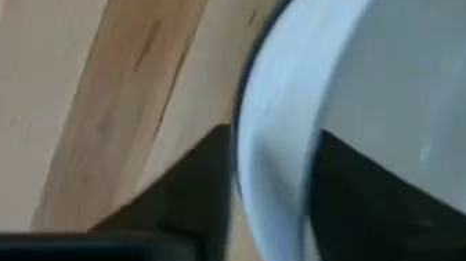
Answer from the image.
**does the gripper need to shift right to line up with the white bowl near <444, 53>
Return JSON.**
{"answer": true}

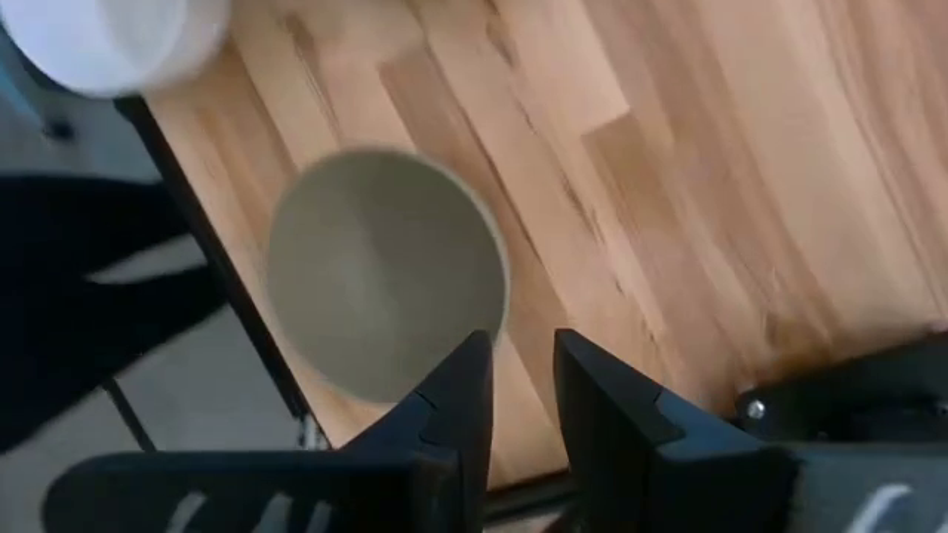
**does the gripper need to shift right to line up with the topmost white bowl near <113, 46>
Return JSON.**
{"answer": false}

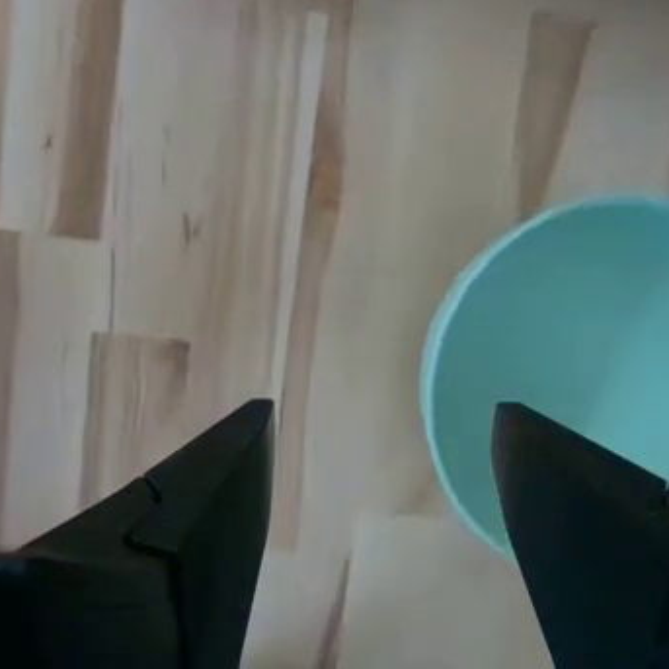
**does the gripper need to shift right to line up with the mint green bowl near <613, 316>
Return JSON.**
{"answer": true}

